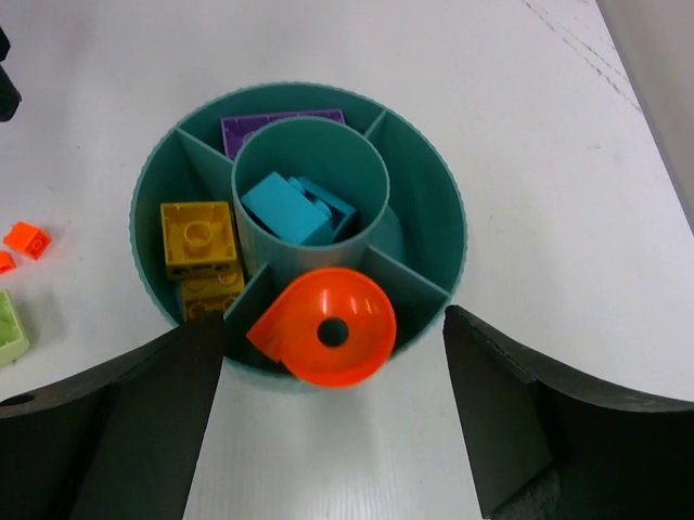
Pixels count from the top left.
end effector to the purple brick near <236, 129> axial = 110 millimeters.
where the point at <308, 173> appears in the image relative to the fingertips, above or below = Above.
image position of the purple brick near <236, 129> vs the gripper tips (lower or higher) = Higher.
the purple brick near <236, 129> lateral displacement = Left: 51 millimeters.
